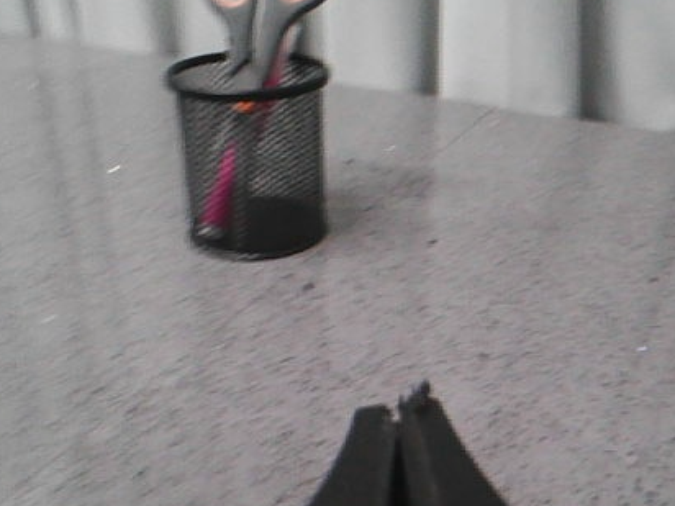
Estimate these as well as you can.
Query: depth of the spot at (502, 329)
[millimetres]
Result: Approximately 380 millimetres.
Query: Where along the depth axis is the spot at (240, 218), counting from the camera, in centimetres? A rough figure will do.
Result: Approximately 45 centimetres.
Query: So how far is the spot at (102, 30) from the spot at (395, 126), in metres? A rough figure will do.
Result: Approximately 0.41 metres.
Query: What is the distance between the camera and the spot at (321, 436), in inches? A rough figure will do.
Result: Approximately 12 inches.
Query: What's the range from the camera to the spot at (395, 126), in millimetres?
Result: Approximately 650 millimetres.
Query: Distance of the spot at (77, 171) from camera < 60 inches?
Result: Yes.
